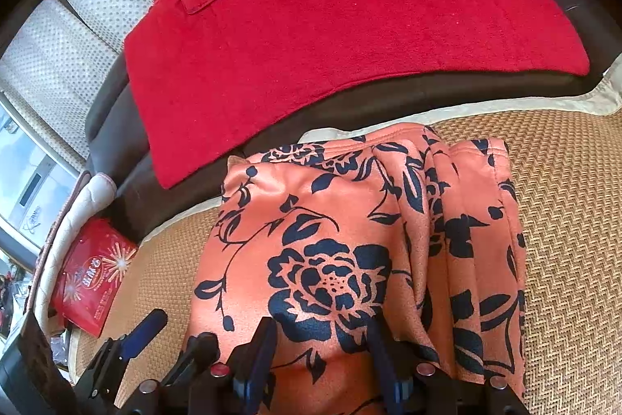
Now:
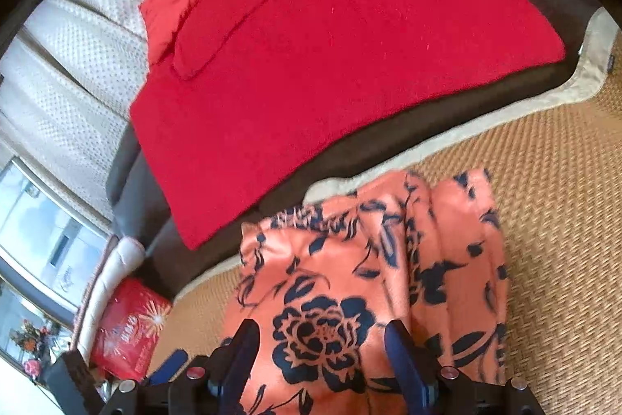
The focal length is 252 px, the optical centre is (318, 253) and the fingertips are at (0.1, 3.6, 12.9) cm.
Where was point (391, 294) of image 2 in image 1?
[412, 240]
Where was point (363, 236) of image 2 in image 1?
[380, 177]
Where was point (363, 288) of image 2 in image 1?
[379, 233]
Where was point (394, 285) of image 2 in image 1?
[417, 230]
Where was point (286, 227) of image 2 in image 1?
[281, 162]
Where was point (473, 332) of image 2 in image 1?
[498, 294]
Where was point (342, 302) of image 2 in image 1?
[355, 249]
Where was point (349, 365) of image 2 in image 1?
[364, 324]
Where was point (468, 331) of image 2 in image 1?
[494, 292]
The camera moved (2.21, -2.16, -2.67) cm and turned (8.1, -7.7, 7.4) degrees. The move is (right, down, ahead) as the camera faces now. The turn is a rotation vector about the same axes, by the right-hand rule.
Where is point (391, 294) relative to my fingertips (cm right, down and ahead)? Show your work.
Match in image 1: (412, 240)
Lens distortion: small
Corrected for the turn = (412, 240) rotated by (-8.1, 7.7, -7.4) degrees = (452, 261)
Shift in x = 452 - 391 = 61 px
Pixels from centre = 452 - 318 = 134 px
Depth = (focal length · move right - pixels from centre · move ahead) / shift = (252 · 2.21 - 134 · (-2.67)) / 61 = (556.92 - (-357.78)) / 61 = 914.7 / 61 = 15.0 cm
Right of the camera ≈ 4.5 cm
Down from the camera ≈ 2.5 cm
Offset = (right, down, depth) - fingertips = (4.5, 2.5, 15.0) - (0.1, 3.6, 12.9) = (4.4, -1.1, 2.1) cm
Would closing now pinch that exact spot? no
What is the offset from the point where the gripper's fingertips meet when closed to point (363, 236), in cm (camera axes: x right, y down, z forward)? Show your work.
Match in image 1: (380, 177)
Lens distortion: small
Corrected for the turn = (380, 177) rotated by (-8.1, 7.7, -7.4) degrees = (406, 203)
Shift in x = 406 - 363 = 43 px
Pixels from centre = 406 - 318 = 88 px
Depth = (focal length · move right - pixels from centre · move ahead) / shift = (252 · 2.21 - 88 · (-2.67)) / 43 = (556.92 - (-234.96)) / 43 = 791.88 / 43 = 18.4 cm
Right of the camera = (x - centre x) · depth / focal length = (363 - 318) · 18.4 / 252 = 3.3 cm
Down from the camera = (y - centre y) · depth / focal length = (236 - 253) · 18.4 / 252 = -1.2 cm
Offset = (right, down, depth) - fingertips = (3.3, -1.2, 18.4) - (0.1, 3.6, 12.9) = (3.2, -4.8, 5.5) cm
Would closing now pinch that exact spot? no
